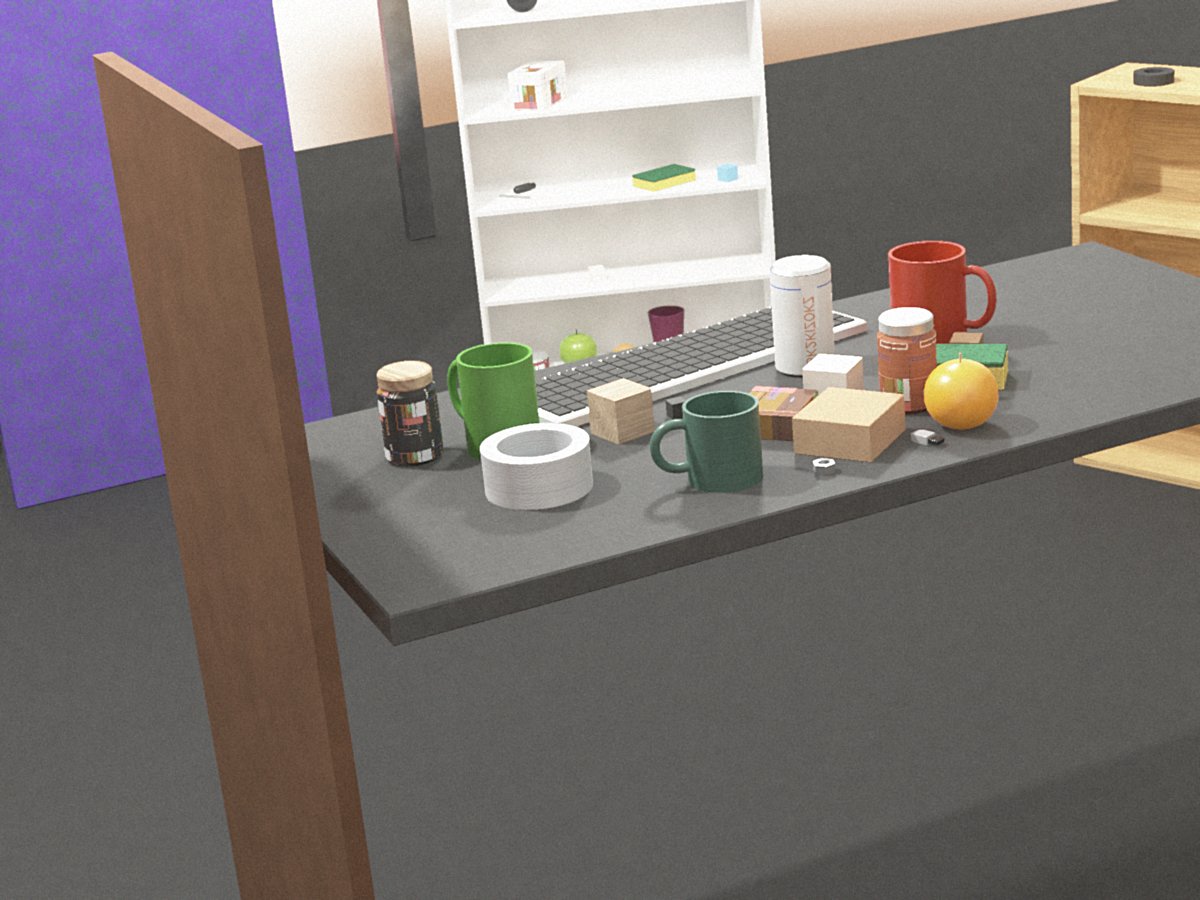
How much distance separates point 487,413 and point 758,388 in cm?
29.1

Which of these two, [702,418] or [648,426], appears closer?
[702,418]

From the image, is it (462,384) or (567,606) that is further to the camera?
(567,606)

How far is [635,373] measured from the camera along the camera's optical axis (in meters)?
2.342

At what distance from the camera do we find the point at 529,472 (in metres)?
2.032

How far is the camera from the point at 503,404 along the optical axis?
2.151 m

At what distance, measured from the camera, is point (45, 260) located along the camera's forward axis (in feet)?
12.659

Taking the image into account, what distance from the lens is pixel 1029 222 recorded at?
517.2 centimetres

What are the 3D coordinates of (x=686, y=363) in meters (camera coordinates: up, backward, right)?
(0.096, -2.357, 0.096)

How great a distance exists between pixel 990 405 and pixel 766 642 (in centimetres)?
113.8

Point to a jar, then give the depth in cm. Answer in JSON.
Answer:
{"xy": [906, 355], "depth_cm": 216.5}

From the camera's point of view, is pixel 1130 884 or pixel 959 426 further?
pixel 1130 884

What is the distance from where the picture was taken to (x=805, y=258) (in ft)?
7.631

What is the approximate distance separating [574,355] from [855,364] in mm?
2195

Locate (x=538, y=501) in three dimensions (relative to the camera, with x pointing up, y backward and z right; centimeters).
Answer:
(-5.0, -204.3, -5.9)

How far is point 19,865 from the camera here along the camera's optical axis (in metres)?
2.783

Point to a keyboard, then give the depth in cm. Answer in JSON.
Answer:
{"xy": [673, 364], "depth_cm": 235.6}

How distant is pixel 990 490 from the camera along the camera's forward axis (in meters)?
3.656

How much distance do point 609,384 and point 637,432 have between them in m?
0.062
